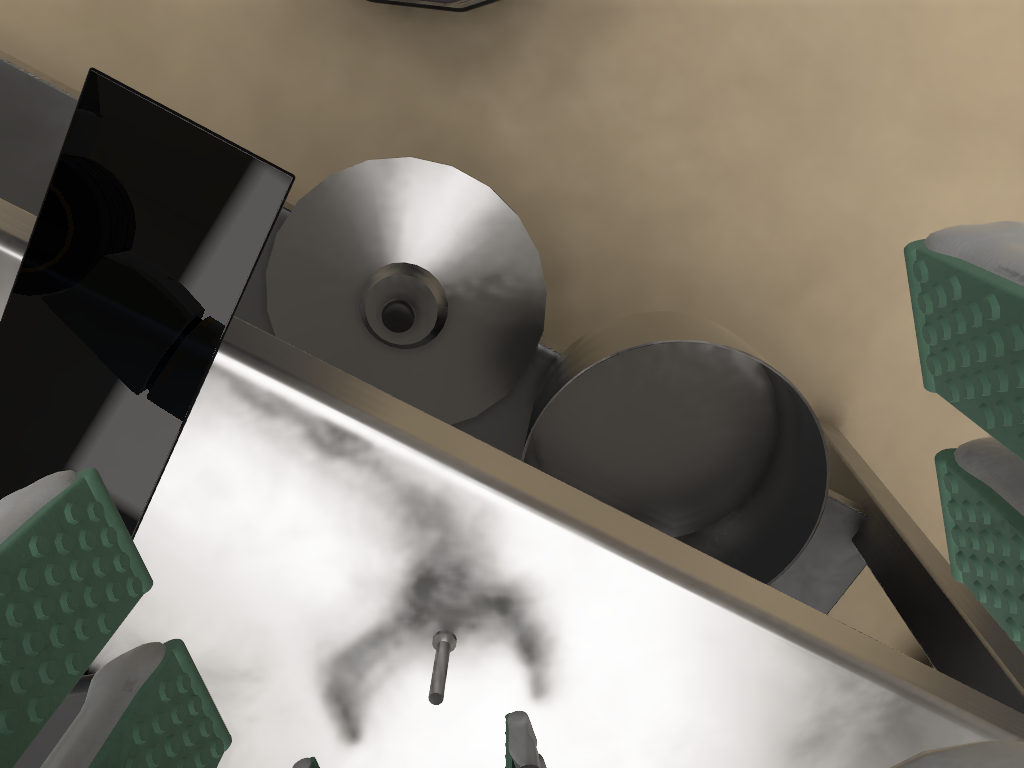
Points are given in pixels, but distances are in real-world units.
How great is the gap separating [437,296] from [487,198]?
11.9cm

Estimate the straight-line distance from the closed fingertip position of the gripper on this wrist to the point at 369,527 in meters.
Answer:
0.38

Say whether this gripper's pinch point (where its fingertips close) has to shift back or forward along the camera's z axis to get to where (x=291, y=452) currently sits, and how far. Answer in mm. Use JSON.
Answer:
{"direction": "forward", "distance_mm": 347}

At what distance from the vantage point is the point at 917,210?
126.1cm

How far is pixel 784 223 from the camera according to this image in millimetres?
1271

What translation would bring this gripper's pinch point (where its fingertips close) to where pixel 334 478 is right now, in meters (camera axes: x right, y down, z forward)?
(-0.098, 0.032, 0.352)

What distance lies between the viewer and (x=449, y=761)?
545 millimetres

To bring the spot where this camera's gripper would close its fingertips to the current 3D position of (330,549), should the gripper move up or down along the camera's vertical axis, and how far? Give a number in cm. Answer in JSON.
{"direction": "down", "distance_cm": 7.3}

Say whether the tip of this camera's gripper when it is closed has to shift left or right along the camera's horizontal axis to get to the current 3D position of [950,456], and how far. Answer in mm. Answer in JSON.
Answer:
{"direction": "right", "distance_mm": 57}

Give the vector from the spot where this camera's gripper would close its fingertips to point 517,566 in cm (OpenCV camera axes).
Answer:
(0.1, 8.2, 36.9)

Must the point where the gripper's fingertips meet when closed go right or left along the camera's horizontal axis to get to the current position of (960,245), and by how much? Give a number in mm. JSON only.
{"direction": "right", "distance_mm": 49}

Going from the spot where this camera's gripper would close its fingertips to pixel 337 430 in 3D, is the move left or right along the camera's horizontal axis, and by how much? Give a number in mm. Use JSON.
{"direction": "left", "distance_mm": 95}

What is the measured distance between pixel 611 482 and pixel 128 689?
3.198ft

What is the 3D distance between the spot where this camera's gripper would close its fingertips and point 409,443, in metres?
0.35

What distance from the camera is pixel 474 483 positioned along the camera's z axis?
18.90 inches

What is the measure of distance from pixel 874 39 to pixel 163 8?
949mm

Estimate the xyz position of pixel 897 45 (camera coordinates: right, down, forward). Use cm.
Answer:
(51.4, -45.1, 118.6)

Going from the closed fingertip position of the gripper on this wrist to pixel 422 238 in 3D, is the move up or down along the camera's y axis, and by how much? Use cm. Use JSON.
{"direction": "up", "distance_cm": 17.8}

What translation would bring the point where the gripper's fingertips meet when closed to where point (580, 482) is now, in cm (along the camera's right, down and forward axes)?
(8.1, 10.0, 95.4)

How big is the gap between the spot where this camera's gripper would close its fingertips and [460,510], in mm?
362
